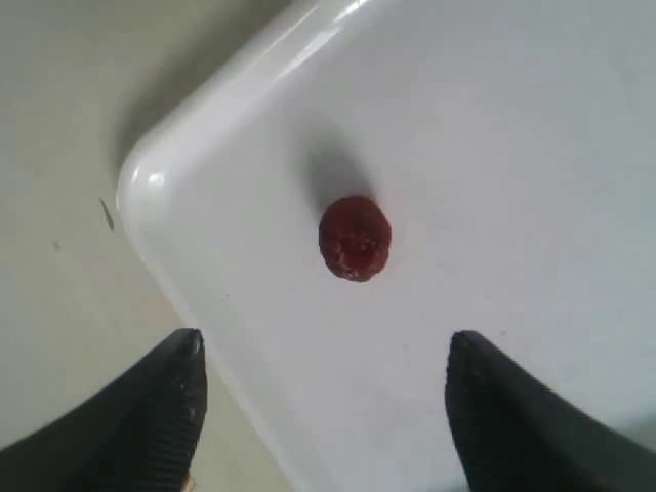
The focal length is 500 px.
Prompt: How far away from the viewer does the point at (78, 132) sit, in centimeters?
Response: 21.2 cm.

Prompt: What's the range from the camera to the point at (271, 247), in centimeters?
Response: 19.2 cm.

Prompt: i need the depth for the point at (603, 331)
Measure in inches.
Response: 6.5 in.

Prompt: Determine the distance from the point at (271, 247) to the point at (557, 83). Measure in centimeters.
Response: 11.1 cm.

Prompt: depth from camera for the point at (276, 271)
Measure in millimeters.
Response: 194 mm.

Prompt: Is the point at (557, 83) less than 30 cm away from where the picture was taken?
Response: Yes.

